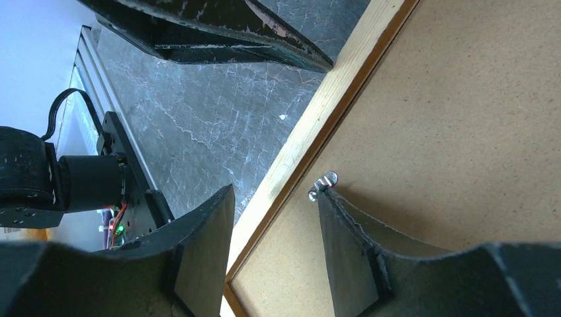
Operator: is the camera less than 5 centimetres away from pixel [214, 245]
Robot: No.
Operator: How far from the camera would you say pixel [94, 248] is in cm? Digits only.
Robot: 43.5
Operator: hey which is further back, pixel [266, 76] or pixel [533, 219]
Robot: pixel [266, 76]
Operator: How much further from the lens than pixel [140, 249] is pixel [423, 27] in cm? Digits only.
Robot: 5.2
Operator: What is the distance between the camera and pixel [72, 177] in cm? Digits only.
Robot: 28.6
